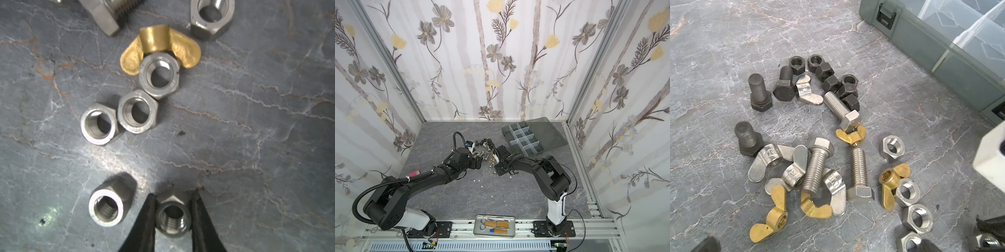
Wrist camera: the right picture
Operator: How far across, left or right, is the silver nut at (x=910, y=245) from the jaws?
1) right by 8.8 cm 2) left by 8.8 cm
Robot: 1
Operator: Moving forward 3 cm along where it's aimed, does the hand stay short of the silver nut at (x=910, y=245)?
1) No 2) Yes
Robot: 2
